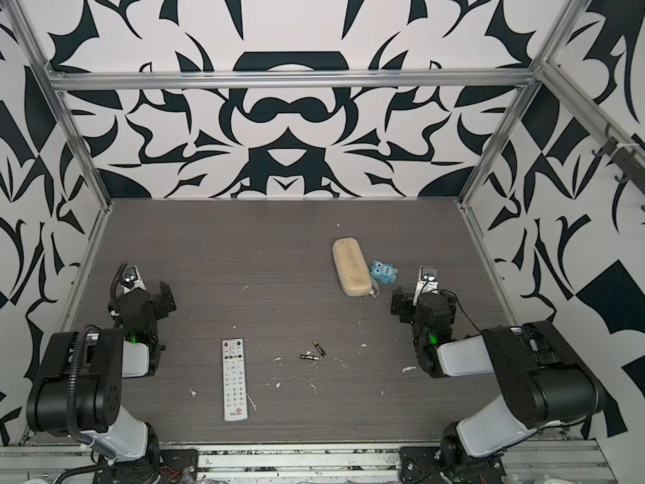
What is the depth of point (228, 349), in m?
0.90
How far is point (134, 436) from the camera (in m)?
0.64
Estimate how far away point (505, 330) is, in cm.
52.4
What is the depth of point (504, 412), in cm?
53.7
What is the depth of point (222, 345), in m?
0.90
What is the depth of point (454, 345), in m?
0.66
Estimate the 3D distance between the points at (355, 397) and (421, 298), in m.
0.27
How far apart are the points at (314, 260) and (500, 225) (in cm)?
55.4
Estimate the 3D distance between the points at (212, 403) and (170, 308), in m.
0.24
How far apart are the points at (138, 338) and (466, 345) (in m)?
0.59
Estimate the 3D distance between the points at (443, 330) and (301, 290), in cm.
38.6
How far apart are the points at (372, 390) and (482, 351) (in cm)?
32.9
